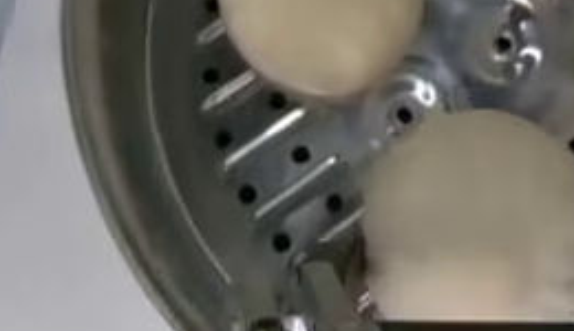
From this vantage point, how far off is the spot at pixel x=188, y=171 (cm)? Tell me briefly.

Looks like 28.8 centimetres.

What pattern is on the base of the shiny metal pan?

Small holes and raised ridges

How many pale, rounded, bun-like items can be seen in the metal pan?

There are two pale, rounded items.

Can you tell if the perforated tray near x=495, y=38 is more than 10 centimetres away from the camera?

yep

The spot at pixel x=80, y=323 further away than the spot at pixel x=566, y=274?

yep

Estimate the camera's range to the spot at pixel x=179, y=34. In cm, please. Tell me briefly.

28.9 centimetres or so.

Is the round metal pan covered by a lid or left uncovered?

Uncovered

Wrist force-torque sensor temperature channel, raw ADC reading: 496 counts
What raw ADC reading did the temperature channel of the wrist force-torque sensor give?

496 counts

